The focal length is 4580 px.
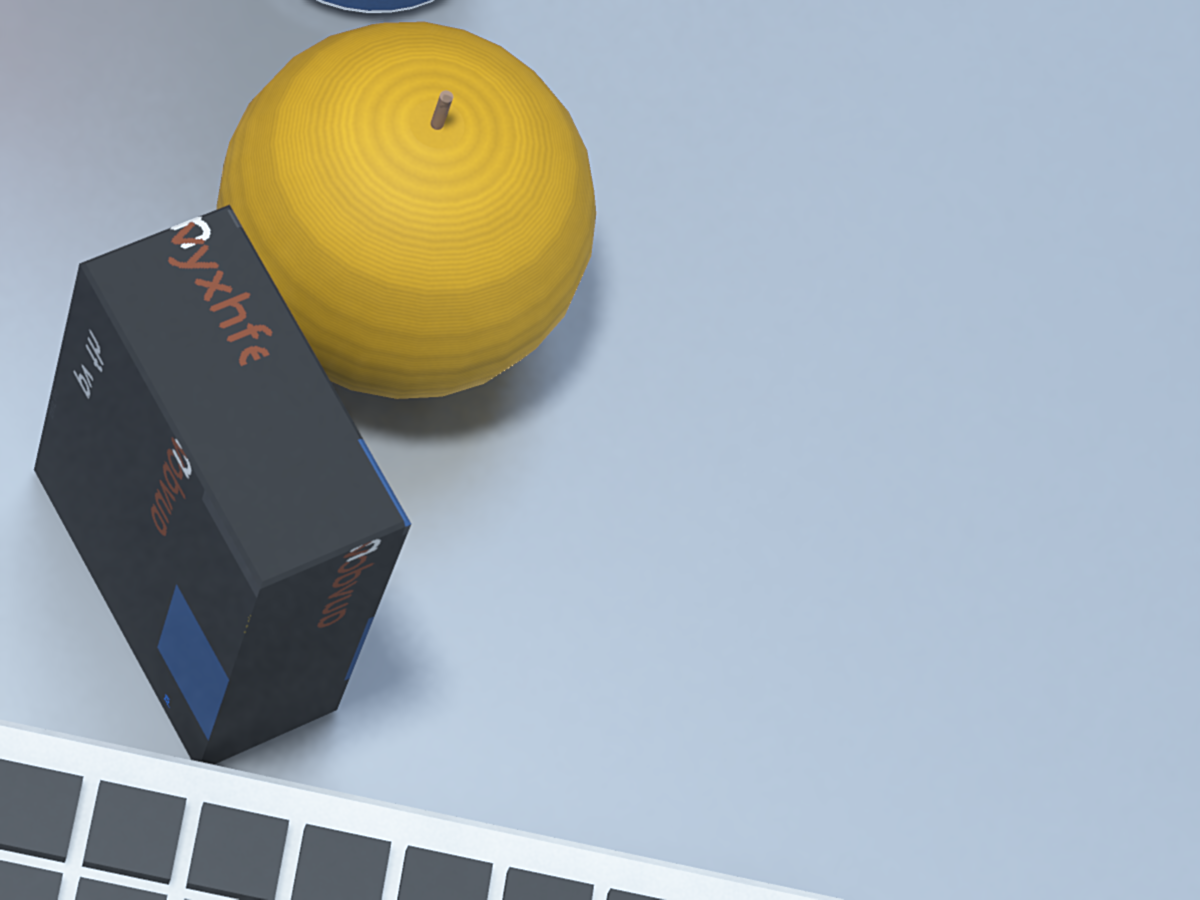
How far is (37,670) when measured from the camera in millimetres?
851

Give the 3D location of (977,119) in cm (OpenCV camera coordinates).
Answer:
(7.8, -6.8, 94.7)

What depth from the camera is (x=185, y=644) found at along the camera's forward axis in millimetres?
824

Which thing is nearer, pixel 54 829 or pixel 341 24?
pixel 54 829

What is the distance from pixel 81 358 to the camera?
81.4 centimetres

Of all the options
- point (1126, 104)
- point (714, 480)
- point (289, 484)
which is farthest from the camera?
point (1126, 104)

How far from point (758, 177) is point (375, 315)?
11.8cm

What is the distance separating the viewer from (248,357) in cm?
79.2

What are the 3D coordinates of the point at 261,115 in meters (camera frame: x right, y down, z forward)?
(-0.063, -0.062, 0.854)

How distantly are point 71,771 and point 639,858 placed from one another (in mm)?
106

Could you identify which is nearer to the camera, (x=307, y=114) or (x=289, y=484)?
(x=289, y=484)

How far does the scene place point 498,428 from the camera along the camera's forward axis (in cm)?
89.3

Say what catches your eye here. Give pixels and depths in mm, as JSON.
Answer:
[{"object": "box", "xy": [216, 486], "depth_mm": 780}]

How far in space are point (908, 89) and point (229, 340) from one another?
0.208m

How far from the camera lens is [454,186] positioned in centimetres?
83.9

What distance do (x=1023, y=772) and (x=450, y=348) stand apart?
0.140 m

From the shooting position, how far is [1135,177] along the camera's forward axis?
949 millimetres

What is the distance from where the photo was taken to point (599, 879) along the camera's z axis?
2.758 feet
